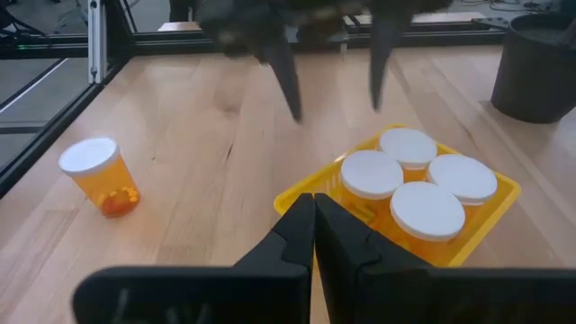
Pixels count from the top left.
(1) From the viewpoint of the camera, is the plant pot at (535, 86) to the right or left of the white cap at (371, 171)?
Solution: right
(2) The white cap at (371, 171) stays put; to reach it, must the plant pot at (535, 86) move farther from the camera or closer to it?
Solution: closer
(3) Which horizontal direction in the frame leads the pill bottle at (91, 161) to the white cap at (371, 171)?
Solution: right
(4) Considering only width, is the white cap at (371, 171) too wide to pass between fingers opened to 20 millimetres?
Solution: yes
